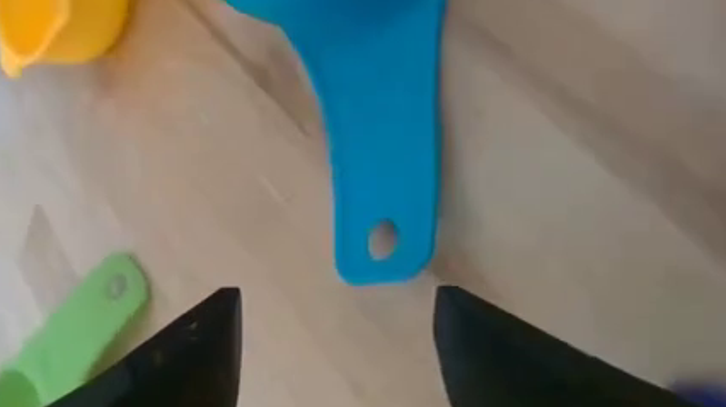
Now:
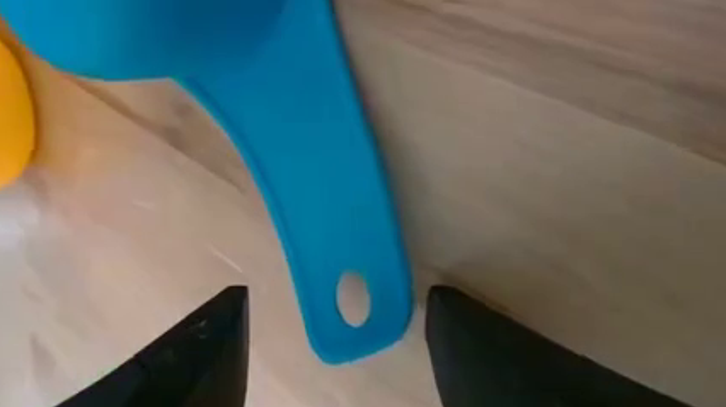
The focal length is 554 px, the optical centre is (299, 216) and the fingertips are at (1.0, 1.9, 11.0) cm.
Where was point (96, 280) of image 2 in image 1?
[131, 174]
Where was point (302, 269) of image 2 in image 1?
[344, 208]
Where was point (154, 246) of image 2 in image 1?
[204, 160]
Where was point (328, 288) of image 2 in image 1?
[362, 227]
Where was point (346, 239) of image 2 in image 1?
[390, 195]
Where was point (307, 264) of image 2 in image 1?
[350, 205]
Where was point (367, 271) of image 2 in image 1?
[401, 222]
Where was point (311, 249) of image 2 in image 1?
[356, 195]
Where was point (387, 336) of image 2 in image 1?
[402, 272]
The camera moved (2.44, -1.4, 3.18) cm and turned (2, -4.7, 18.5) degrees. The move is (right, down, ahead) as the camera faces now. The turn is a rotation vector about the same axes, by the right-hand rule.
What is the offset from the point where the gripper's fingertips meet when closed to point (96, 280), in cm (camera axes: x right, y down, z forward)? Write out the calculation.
Same point in image 1: (131, 174)
Lens distortion: small
Without the rotation = (131, 174) rotated by (-2, 4.7, -18.5) degrees = (177, 241)
Parallax in x = 177 - 96 = 81 px
Pixels from centre = 177 - 299 = -122 px
Depth = (focal length * move right - pixels from centre * move ahead) / parallax = (554 * 2.44 - (-122) * 3.18) / 81 = (1351.76 - (-387.96)) / 81 = 1739.72 / 81 = 21.5 cm
Right of the camera = (x - centre x) * depth / focal length = (96 - 299) * 21.5 / 554 = -7.9 cm
Down from the camera = (y - centre y) * depth / focal length = (280 - 216) * 21.5 / 554 = 2.5 cm
Offset = (right, down, depth) - fingertips = (-7.9, 2.5, 21.5) - (1.0, 1.9, 11.0) = (-8.9, 0.6, 10.5) cm
Would closing now pinch that exact spot? no
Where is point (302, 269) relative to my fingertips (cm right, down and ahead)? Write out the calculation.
Same point in image 1: (344, 208)
Lens distortion: small
Without the rotation = (344, 208) rotated by (-2, 4.7, -18.5) degrees = (388, 206)
Parallax in x = 388 - 302 = 86 px
Pixels from centre = 388 - 299 = 89 px
Depth = (focal length * move right - pixels from centre * move ahead) / parallax = (554 * 2.44 - 89 * 3.18) / 86 = (1351.76 - 283.02) / 86 = 1068.74 / 86 = 12.4 cm
Right of the camera = (x - centre x) * depth / focal length = (302 - 299) * 12.4 / 554 = 0.1 cm
Down from the camera = (y - centre y) * depth / focal length = (269 - 216) * 12.4 / 554 = 1.2 cm
Offset = (right, down, depth) - fingertips = (0.1, 1.2, 12.4) - (1.0, 1.9, 11.0) = (-0.9, -0.7, 1.4) cm
Would closing now pinch that exact spot? no
